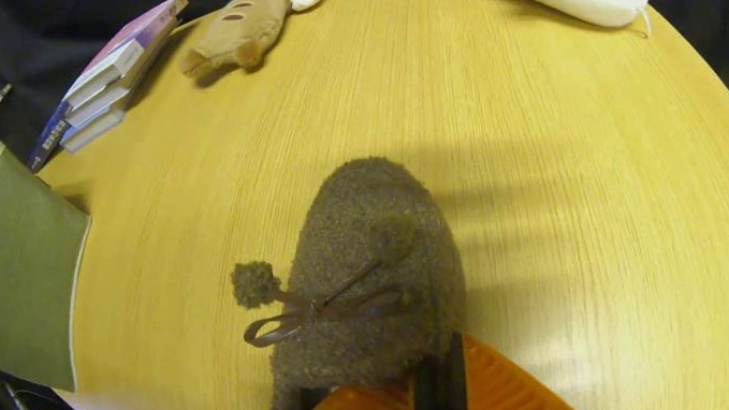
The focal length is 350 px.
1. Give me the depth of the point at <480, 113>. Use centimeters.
I'd say 25.1 cm.
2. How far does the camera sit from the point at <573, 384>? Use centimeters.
Around 13.5 cm.
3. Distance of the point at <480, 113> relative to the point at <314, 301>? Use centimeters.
Roughly 20.2 cm in a straight line.
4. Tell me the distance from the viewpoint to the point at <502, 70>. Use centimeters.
Depth: 26.9 cm.
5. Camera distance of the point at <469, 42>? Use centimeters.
Close to 30.1 cm.
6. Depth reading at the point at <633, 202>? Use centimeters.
Roughly 17.8 cm from the viewpoint.
